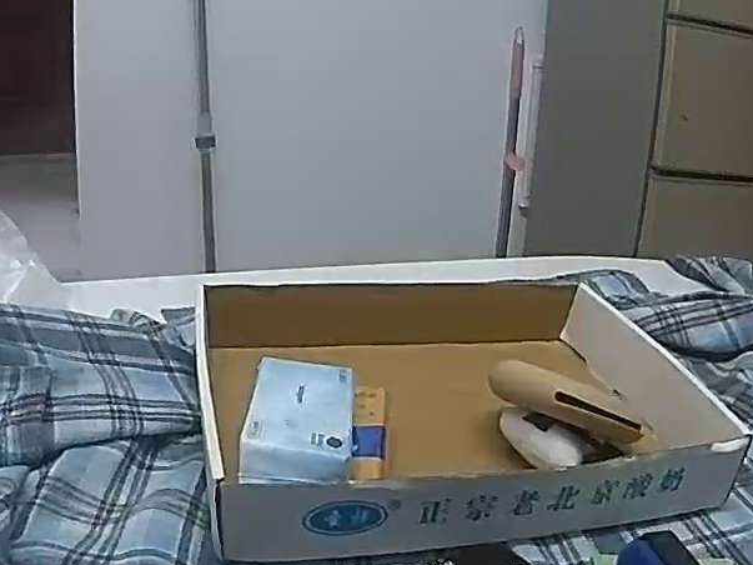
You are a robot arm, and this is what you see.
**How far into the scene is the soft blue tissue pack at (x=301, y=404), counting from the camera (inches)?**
12.1 in

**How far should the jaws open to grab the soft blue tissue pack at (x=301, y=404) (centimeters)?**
4.1 cm

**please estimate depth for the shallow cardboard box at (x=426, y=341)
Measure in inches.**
18.2 in

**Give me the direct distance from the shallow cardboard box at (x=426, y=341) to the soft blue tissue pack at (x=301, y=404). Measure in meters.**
0.174 m

